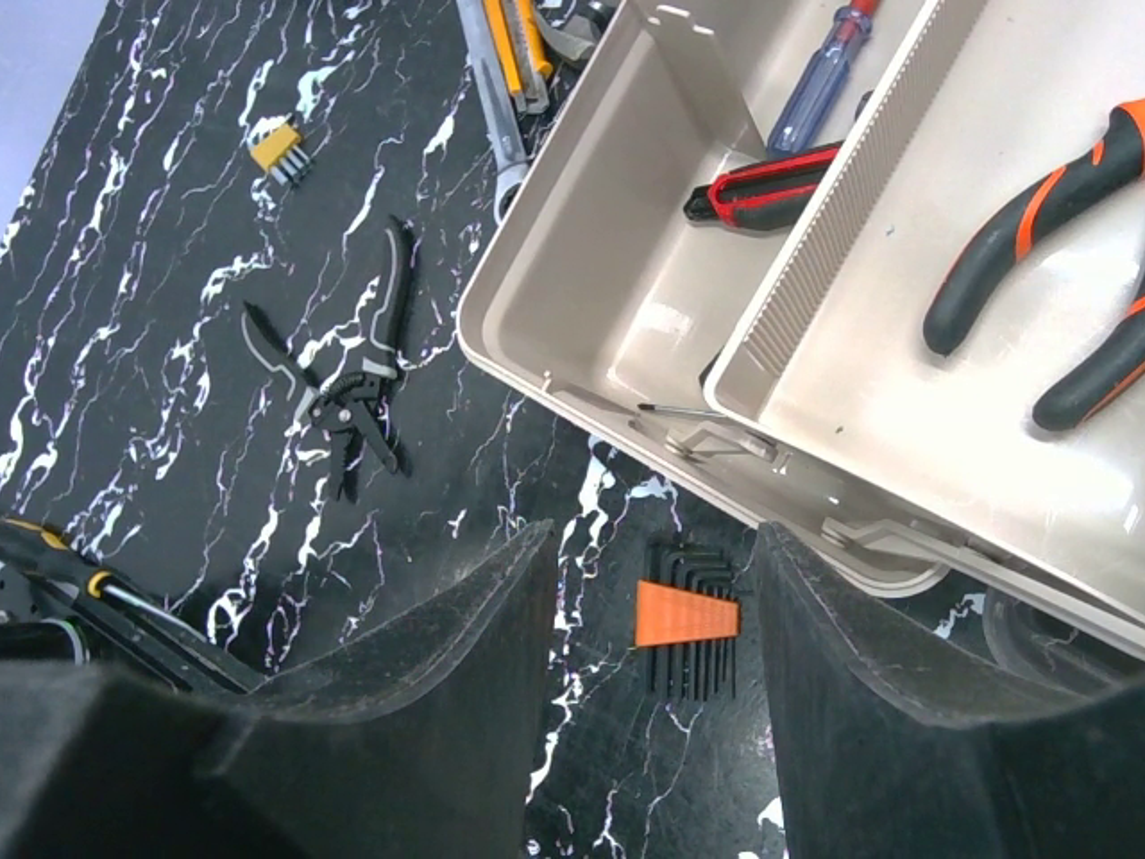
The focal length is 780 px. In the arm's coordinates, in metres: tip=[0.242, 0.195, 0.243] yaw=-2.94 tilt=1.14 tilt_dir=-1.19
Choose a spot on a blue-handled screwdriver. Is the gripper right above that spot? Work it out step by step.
Blue-handled screwdriver: at (818, 90)
Spot straight below the gripper: (814, 582)
Gap right in the image ≈ 0.018 m
Gap up in the image ≈ 0.239 m
Image right, in the arm's axes = (cos(yaw), sin(yaw)) = (cos(-2.94), sin(-2.94)) = (-0.980, -0.200)
Image up, in the arm's axes = (-sin(yaw), cos(yaw)) = (0.200, -0.980)
Move = gap right × image right + gap up × image up = 0.018 × (-0.980, -0.200) + 0.239 × (0.200, -0.980) = (0.030, -0.238) m
Goal = tip + move = (0.242, 0.195) + (0.030, -0.238) = (0.272, -0.043) m
Distance to move = √(0.030² + (-0.238)²) = 0.240 m
Lined up (within 0.02 m)? 0.240 ≥ 0.02, so no
